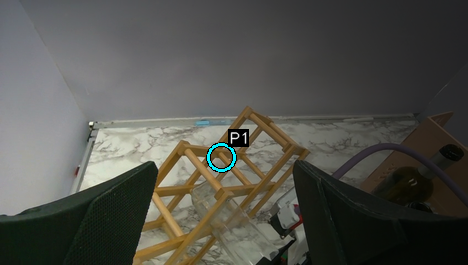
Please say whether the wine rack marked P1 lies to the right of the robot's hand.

No

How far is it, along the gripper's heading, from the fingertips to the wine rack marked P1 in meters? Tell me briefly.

0.200m or so.

